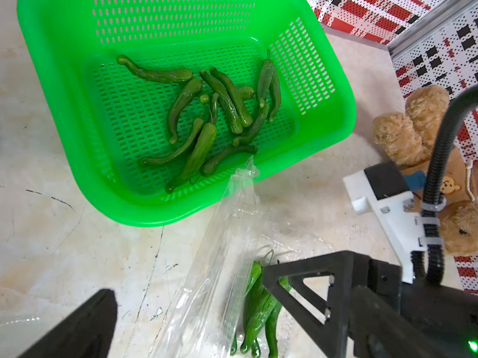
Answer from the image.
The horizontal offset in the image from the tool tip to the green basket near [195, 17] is 53 millimetres to the left.
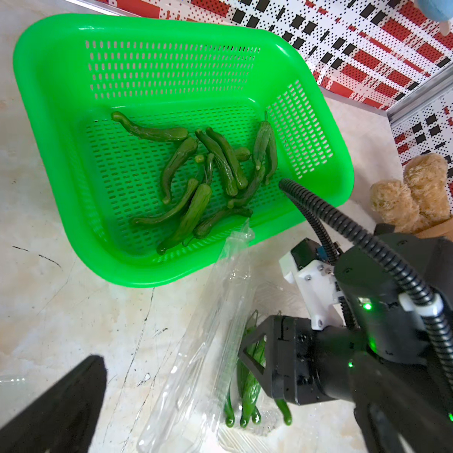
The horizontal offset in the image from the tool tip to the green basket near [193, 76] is 48 millimetres to the left.
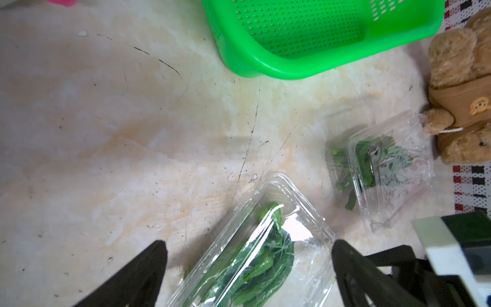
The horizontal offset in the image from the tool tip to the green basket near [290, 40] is 63 millimetres to the right.
